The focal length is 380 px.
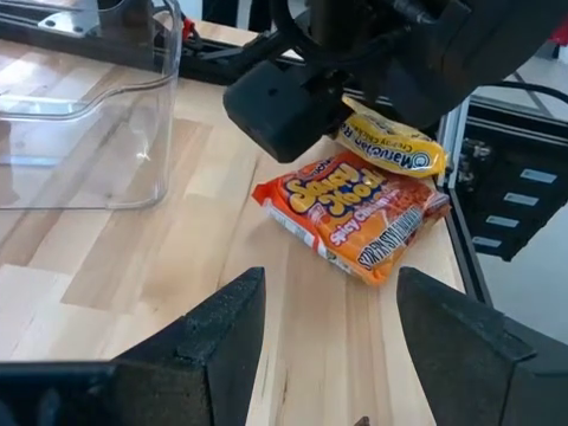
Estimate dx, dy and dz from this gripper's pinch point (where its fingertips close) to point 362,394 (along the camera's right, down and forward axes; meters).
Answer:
(0.032, 0.086, 0.111)

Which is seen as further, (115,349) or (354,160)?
(354,160)

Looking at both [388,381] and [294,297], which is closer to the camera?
[388,381]

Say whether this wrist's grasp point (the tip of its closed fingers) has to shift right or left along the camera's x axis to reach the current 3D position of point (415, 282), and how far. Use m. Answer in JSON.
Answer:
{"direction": "right", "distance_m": 0.018}

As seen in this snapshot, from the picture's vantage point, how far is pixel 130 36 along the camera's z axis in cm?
43.0

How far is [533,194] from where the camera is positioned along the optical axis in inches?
19.15

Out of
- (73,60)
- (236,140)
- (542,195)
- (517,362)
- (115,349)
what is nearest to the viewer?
(517,362)

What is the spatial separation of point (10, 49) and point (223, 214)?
32.7 centimetres

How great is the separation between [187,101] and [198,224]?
7.05 inches

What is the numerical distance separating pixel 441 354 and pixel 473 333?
0.56 inches

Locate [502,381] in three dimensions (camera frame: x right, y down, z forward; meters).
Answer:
(0.035, 0.027, 0.059)

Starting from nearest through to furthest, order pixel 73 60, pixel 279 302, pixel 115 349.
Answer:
pixel 115 349 → pixel 279 302 → pixel 73 60

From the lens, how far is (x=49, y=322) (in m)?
0.222

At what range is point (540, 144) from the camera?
452mm

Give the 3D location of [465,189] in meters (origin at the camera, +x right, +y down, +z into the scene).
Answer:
(0.246, -0.031, 0.509)

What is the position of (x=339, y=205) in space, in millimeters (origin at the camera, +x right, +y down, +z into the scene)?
(40, -6, 279)

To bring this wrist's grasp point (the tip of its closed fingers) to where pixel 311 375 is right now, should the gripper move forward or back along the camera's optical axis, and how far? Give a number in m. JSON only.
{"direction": "forward", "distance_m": 0.115}

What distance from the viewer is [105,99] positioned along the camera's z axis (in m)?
0.227

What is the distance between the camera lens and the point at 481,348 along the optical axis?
0.064 meters

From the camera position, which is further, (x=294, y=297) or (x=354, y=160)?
(x=354, y=160)

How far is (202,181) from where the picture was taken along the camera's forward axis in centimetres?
32.7

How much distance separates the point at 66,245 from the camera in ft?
0.853

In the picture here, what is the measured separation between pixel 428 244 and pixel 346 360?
13.4cm

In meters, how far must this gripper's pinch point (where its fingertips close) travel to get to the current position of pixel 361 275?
0.152

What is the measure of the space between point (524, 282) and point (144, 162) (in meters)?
1.580

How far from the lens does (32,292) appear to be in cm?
23.2

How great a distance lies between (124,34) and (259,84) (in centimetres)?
28.1
